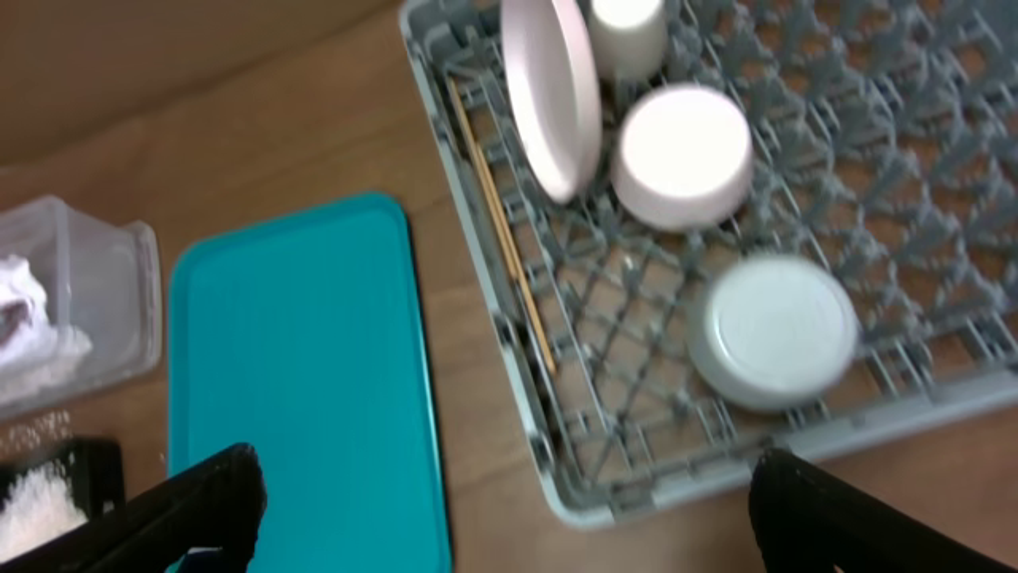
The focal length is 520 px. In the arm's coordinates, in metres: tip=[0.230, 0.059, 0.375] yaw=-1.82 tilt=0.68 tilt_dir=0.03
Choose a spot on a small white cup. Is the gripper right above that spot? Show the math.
Small white cup: pixel (644, 26)
Going straight down, the gripper lands at: (601, 416)
Error right in the image ≈ 0.052 m
Error up in the image ≈ 0.308 m
Image right, in the arm's axes = (cos(yaw), sin(yaw)) = (cos(-1.82), sin(-1.82)) = (-0.247, -0.969)
Image up, in the arm's axes = (-sin(yaw), cos(yaw)) = (0.969, -0.247)
Move = error right × image right + error up × image up = 0.052 × (-0.247, -0.969) + 0.308 × (0.969, -0.247) = (0.286, -0.126) m
Target = tip + move = (0.230, 0.059) + (0.286, -0.126) = (0.516, -0.067) m
Length of the move = √(0.286² + (-0.126)²) = 0.313 m
Lined up (within 0.02 m)? 0.313 ≥ 0.02, so no
